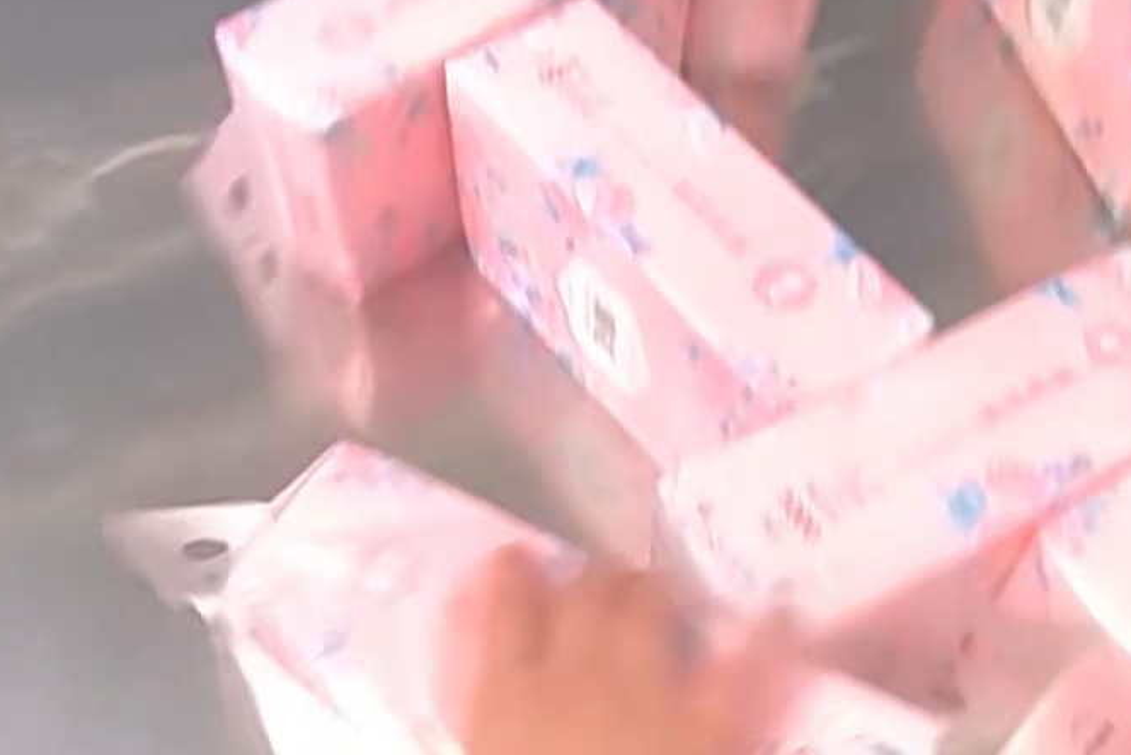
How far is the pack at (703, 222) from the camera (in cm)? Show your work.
Opposite edges: (455, 58), (804, 404)
Physical size ≈ 24.0 cm
Apparent size = sqrt((804 - 455)^2 + (404 - 58)^2) = 491 px
Focal length ≈ 1320 px
Distance from the camera = focal length * physical size / apparent size = 1320 * 24.0 / 491 = 64.5 cm
